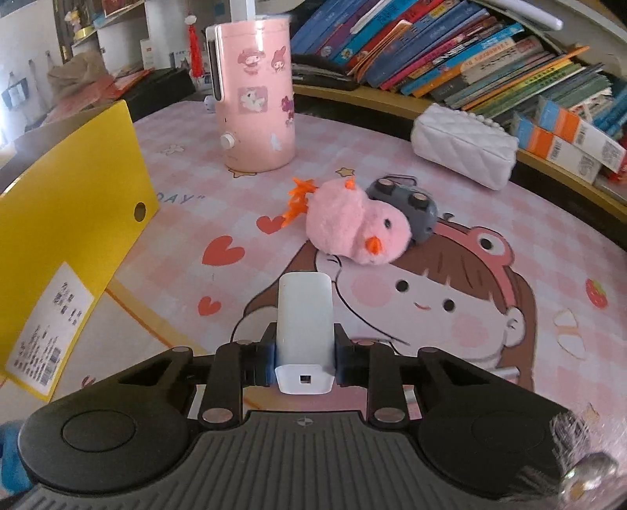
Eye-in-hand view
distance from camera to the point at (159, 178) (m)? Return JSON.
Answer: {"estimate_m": 0.312}
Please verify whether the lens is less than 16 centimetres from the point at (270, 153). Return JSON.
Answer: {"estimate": false}
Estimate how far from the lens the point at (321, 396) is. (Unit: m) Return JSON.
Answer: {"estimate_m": 0.148}
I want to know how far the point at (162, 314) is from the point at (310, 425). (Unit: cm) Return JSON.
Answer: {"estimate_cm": 16.7}
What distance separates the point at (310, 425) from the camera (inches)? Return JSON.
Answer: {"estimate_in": 2.1}
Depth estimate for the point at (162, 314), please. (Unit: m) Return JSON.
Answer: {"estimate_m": 0.187}
